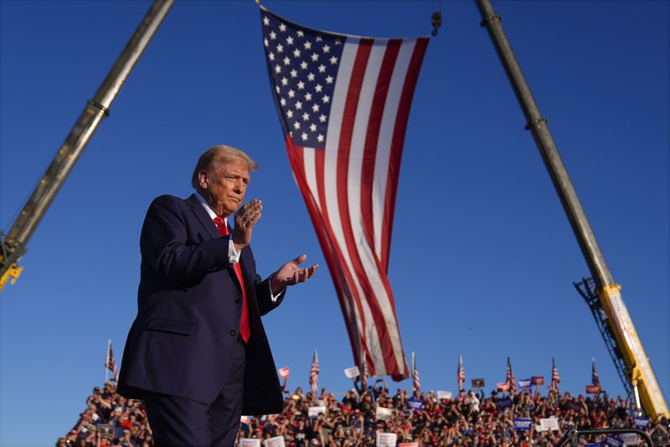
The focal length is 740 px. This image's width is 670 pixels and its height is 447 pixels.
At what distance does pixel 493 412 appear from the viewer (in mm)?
20219

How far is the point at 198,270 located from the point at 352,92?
1542 cm

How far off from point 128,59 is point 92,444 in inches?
404

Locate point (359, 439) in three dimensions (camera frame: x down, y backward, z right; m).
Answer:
(4.92, -16.77, 0.56)

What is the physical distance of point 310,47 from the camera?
1836 centimetres

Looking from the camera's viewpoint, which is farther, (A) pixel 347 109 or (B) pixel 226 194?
(A) pixel 347 109

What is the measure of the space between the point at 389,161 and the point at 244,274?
14491 mm

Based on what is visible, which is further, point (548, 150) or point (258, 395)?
point (548, 150)

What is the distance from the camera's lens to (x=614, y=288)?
22531 millimetres

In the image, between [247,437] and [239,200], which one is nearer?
[239,200]

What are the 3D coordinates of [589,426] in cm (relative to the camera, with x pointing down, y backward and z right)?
(514, -1867, 644)

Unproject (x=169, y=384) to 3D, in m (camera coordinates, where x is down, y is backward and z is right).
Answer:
(0.64, -2.93, -0.66)

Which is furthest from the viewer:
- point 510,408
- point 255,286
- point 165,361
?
point 510,408

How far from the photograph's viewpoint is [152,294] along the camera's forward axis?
3.14 metres

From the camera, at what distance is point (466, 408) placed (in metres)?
20.3

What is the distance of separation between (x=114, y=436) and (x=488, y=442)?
26.6ft

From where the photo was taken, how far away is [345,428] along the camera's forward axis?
16859 millimetres

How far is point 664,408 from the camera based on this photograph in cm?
2203

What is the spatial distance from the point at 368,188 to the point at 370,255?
167 cm

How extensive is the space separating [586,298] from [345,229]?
10273 mm

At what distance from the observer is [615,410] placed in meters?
20.2

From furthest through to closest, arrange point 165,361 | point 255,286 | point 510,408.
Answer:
point 510,408
point 255,286
point 165,361

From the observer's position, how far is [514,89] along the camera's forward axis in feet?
78.5
